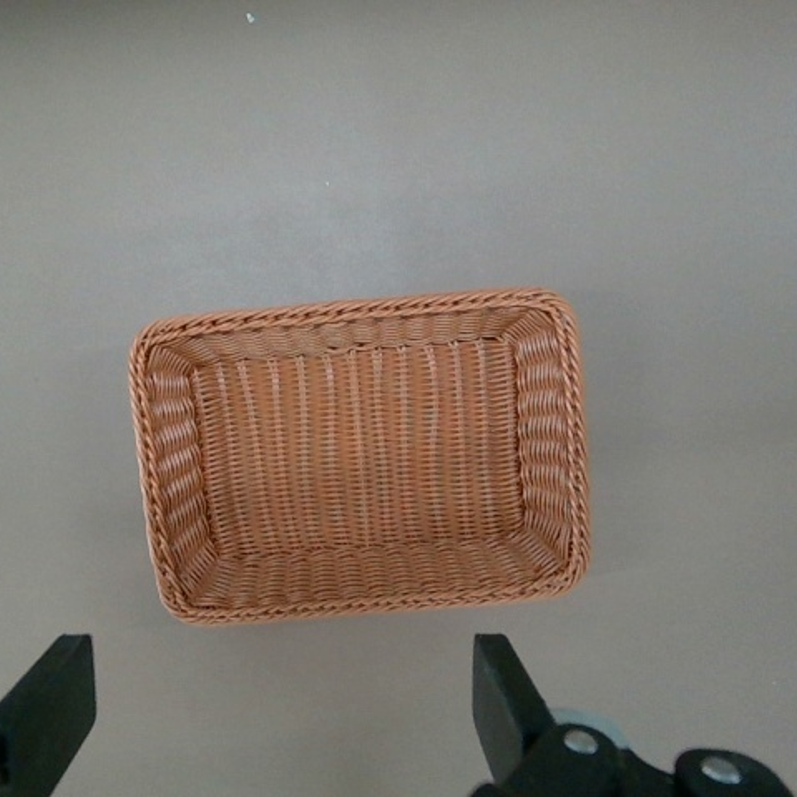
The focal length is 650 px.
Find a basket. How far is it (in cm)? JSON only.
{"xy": [351, 457], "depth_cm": 55.6}
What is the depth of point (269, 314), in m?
0.49
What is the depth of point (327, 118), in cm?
53.0
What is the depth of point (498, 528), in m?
0.56
